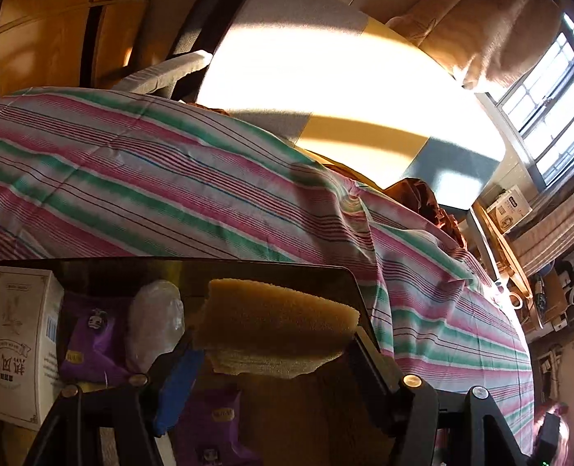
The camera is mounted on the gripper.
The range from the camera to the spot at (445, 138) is 28.6 inches.
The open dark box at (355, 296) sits 7.4 inches from the camera.
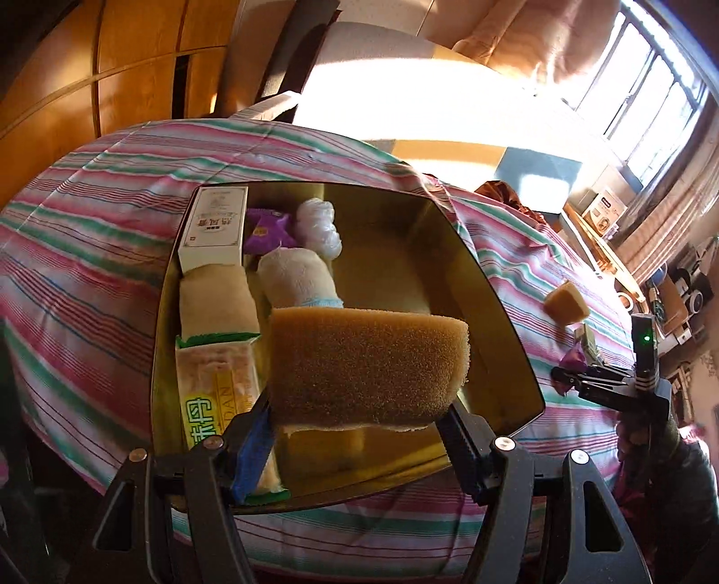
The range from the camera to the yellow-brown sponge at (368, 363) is 3.8 inches.
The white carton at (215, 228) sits 7.6 inches from the camera.
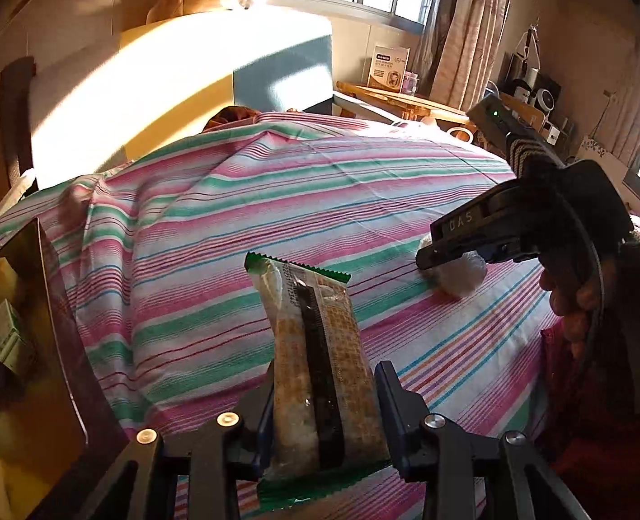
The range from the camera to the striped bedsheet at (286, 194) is 12.2 inches.
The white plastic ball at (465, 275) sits 8.1 inches from the camera.
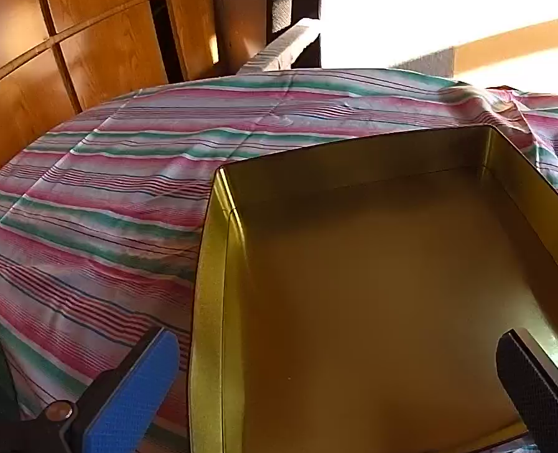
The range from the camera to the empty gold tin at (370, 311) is 10.5 inches.
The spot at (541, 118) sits 15.9 inches from the camera.
